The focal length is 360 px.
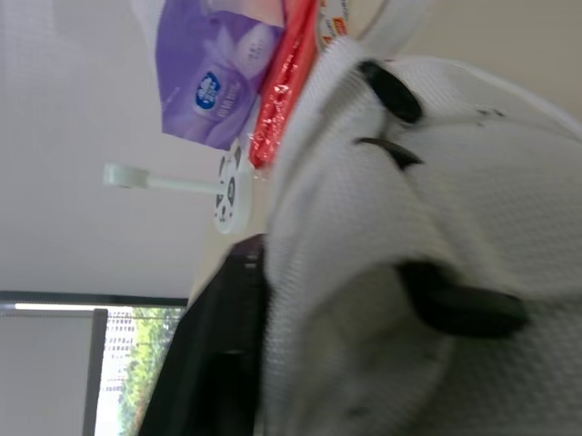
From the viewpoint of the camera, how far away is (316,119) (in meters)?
0.079

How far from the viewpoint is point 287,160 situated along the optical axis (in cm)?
7.9

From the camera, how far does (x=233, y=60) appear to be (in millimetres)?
233

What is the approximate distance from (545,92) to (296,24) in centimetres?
15.7

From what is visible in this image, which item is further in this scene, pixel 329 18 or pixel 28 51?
pixel 28 51

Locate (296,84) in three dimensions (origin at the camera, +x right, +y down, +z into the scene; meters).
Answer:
(0.003, -0.083, 0.218)

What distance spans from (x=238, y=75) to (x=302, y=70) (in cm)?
5.2

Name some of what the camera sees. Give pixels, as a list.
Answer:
- white mesh strap (409,236)

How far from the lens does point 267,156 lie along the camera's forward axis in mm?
254

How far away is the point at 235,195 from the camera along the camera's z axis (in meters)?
0.342

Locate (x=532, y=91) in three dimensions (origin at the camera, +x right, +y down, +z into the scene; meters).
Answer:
(0.060, -0.032, 0.089)

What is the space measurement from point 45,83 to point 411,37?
529 millimetres

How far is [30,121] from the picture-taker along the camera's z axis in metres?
0.512

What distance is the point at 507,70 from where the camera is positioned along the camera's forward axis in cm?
9.6

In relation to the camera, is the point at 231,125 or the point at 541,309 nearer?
the point at 541,309

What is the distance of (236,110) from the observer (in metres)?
0.261

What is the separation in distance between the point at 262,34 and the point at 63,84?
0.411m

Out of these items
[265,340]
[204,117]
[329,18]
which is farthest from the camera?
[204,117]
